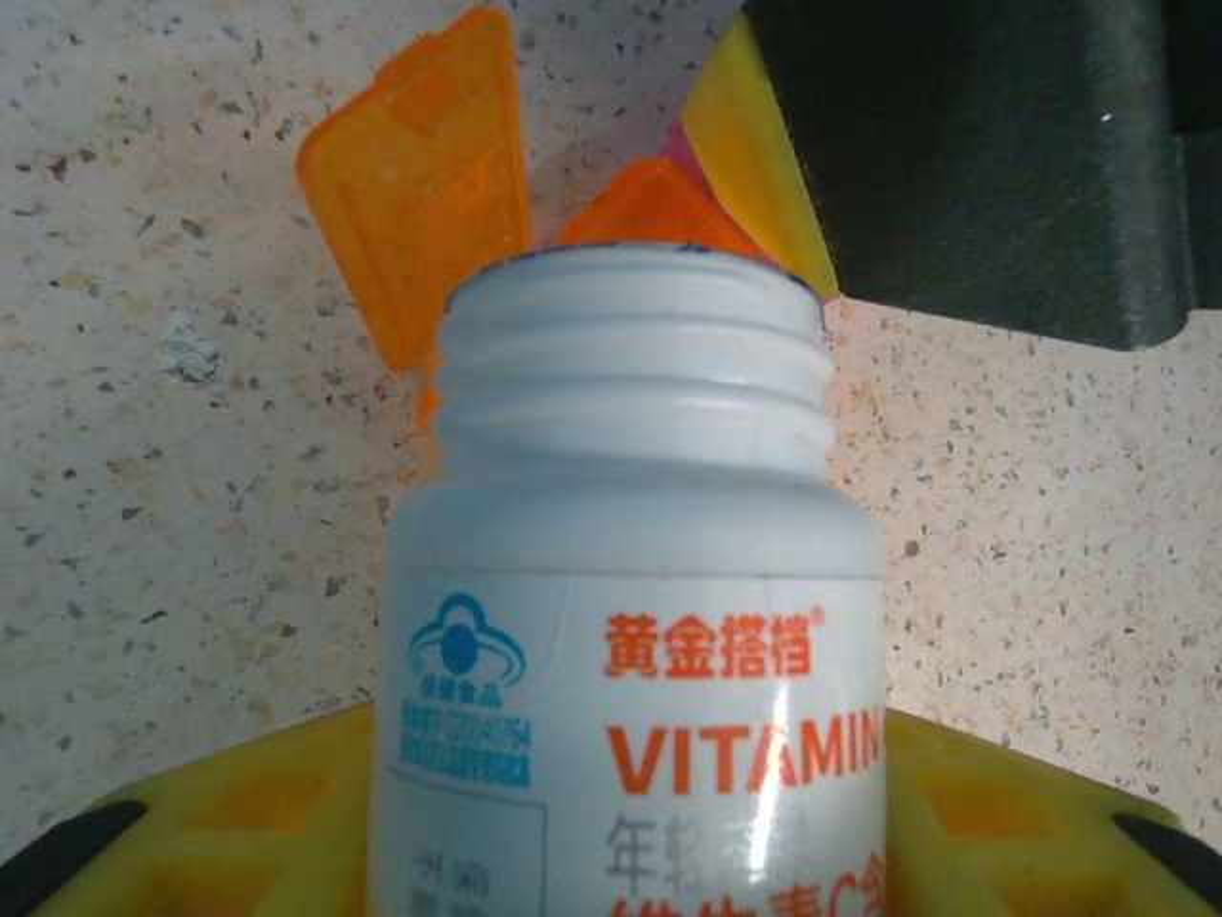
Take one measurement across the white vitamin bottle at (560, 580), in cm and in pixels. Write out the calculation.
True span ≈ 3.9 cm
Endpoints: (386, 580), (881, 580)
Span in the image = 881 − 386 = 495 px
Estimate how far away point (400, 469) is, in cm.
11.9
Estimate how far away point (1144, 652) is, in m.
0.176
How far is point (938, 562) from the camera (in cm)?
15.7
